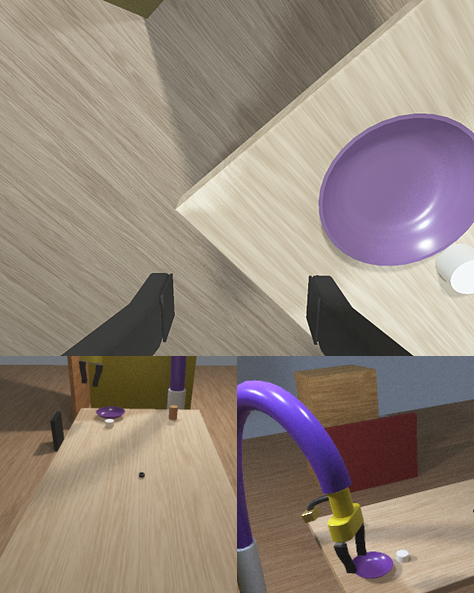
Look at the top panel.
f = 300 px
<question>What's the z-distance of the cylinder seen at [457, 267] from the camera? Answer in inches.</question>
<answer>9.7 in</answer>
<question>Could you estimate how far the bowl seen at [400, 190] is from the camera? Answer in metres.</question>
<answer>0.240 m</answer>
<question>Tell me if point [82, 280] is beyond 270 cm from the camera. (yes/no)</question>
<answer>no</answer>
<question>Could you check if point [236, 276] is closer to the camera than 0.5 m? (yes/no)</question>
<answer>no</answer>
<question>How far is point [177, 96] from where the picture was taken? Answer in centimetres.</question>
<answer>93.0 cm</answer>
